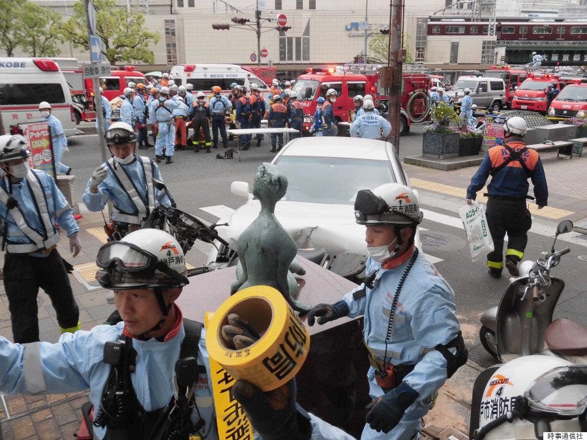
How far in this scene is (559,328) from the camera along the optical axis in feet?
11.0

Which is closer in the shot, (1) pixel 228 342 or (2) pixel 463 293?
(1) pixel 228 342

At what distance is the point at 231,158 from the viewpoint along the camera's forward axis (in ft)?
53.8

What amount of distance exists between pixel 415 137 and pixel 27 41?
84.3ft

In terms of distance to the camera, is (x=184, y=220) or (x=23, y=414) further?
(x=184, y=220)

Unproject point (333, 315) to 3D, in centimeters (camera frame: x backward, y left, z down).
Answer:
(-317, -25, 59)

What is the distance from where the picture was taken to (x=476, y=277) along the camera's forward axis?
23.6 feet

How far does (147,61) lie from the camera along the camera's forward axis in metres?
45.8

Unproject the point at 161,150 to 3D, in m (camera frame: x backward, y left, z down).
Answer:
(-15.62, 3.99, -2.11)

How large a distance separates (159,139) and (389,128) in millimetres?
6942

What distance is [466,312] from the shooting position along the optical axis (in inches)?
242

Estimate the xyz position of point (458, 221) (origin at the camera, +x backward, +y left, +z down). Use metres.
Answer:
(-9.73, -3.10, 0.02)

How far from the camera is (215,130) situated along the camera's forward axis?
18422 millimetres

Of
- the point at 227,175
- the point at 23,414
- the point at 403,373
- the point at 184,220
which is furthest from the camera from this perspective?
the point at 227,175

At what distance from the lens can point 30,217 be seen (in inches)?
180

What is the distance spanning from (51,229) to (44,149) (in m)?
5.30

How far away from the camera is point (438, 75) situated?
35.1m

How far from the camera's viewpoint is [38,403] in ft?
14.1

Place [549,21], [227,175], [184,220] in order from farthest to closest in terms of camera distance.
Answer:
[549,21], [227,175], [184,220]

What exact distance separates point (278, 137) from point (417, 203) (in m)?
15.5

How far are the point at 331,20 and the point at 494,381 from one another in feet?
197

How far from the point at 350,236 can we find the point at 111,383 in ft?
11.3

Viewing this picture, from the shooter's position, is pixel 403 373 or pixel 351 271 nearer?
pixel 403 373
